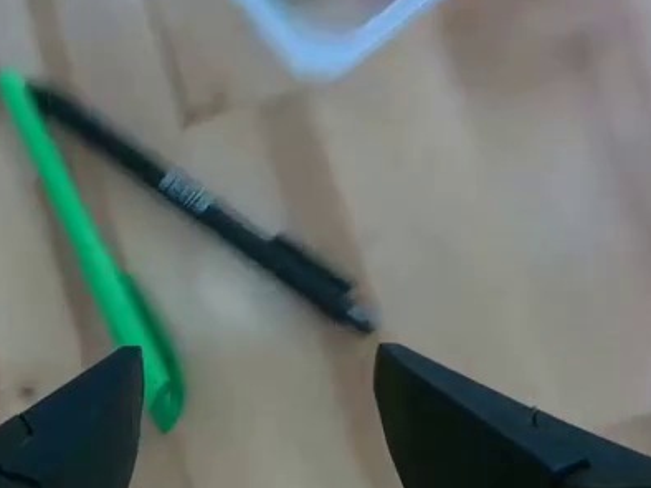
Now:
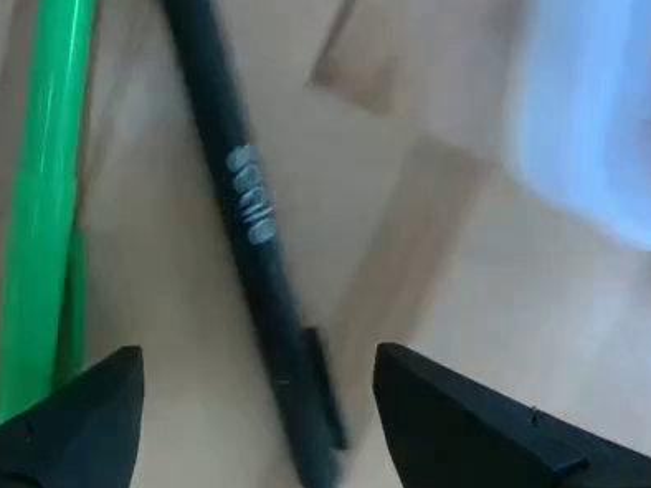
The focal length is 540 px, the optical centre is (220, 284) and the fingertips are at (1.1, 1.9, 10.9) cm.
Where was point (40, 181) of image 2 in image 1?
[92, 257]
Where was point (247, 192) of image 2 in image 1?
[181, 192]
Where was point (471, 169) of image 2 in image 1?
[298, 99]
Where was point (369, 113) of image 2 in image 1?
[222, 114]
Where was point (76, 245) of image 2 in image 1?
[134, 283]
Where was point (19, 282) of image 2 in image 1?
[112, 313]
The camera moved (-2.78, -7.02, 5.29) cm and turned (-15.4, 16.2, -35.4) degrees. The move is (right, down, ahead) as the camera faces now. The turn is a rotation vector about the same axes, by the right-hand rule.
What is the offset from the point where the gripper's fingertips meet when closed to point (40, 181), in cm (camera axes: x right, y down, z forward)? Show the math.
Match in image 1: (92, 257)
Lens distortion: small
Without the rotation = (92, 257) rotated by (15.4, -16.2, 35.4) degrees = (5, -33)
Shift in y = -33 − 181 = -214 px
Pixels from centre = -33 − 284 = -317 px
Depth = (focal length × move down − pixels from centre × move ahead) ÷ shift = (540 × (-7.02) − (-317) × 5.29) ÷ (-214) = (-3790.8 − (-1676.93)) ÷ (-214) = -2113.87 ÷ (-214) = 9.9 cm
Right of the camera = (x − centre x) × depth ÷ focal length = (40 − 220) × 9.9 ÷ 540 = -3.3 cm
Down from the camera = (y − centre y) × depth ÷ focal length = (181 − 284) × 9.9 ÷ 540 = -1.9 cm
From the fingertips = (right, down, depth) − fingertips = (-3.3, -1.9, 9.9) − (1.1, 1.9, 10.9) = (-4.4, -3.8, -1.0) cm
Would the fingertips close on that exact spot? no
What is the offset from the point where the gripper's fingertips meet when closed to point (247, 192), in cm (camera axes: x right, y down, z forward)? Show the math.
Match in image 1: (181, 192)
Lens distortion: small
Without the rotation = (181, 192) rotated by (15.4, -16.2, 35.4) degrees = (138, -25)
Shift in y = -25 − 192 = -217 px
Pixels from centre = -25 − 284 = -309 px
Depth = (focal length × move down − pixels from centre × move ahead) ÷ shift = (540 × (-7.02) − (-309) × 5.29) ÷ (-217) = (-3790.8 − (-1634.61)) ÷ (-217) = -2156.19 ÷ (-217) = 9.9 cm
Right of the camera = (x − centre x) × depth ÷ focal length = (247 − 220) × 9.9 ÷ 540 = 0.5 cm
Down from the camera = (y − centre y) × depth ÷ focal length = (192 − 284) × 9.9 ÷ 540 = -1.7 cm
From the fingertips = (right, down, depth) − fingertips = (0.5, -1.7, 9.9) − (1.1, 1.9, 10.9) = (-0.6, -3.6, -1.0) cm
Would the fingertips close on that exact spot? no
